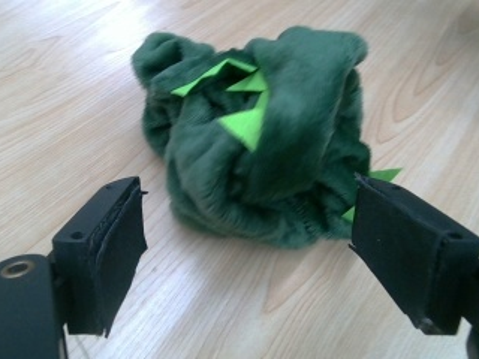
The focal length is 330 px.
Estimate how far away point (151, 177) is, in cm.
22.4
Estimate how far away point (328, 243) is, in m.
0.204
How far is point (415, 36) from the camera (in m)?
0.307
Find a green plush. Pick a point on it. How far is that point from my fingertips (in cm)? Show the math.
Where the fingertips would meet: at (241, 201), depth: about 11.4 cm
Green plush: at (261, 181), depth: about 15.2 cm
Forward = object depth - fingertip depth = 15.2 - 11.4 = 3.8 cm
Right of the fingertips: about 1.2 cm
Down from the fingertips: about -0.7 cm
Distance = sqrt(forward^2 + right^2 + down^2) = sqrt(3.8^2 + 1.2^2 + (-0.7)^2) = 4.0 cm
